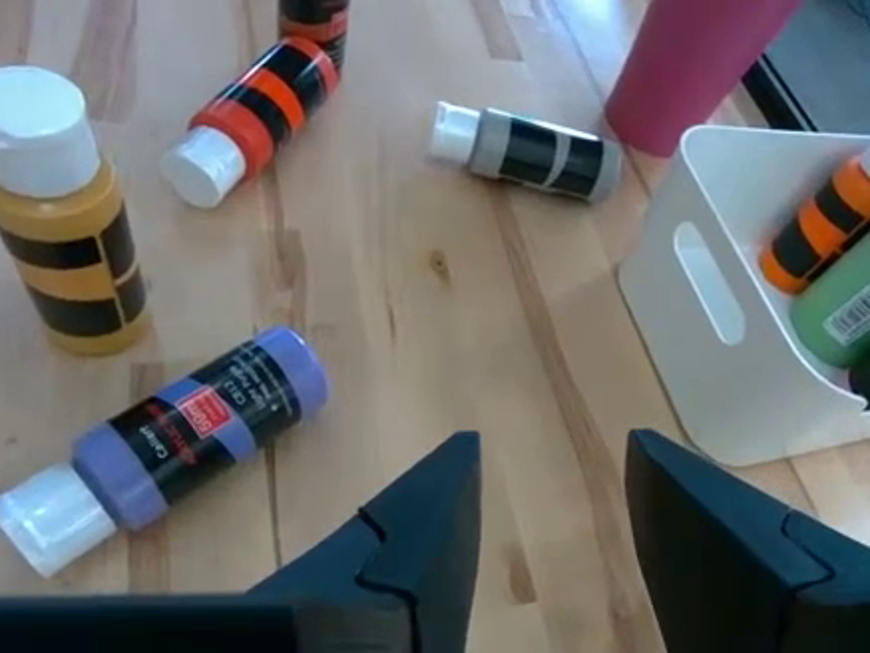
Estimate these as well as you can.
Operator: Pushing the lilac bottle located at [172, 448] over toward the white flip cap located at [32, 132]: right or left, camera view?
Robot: Left
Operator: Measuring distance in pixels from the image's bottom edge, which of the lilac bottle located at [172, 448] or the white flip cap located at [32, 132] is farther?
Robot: The white flip cap
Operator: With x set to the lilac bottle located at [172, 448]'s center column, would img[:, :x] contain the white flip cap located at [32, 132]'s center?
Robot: Yes
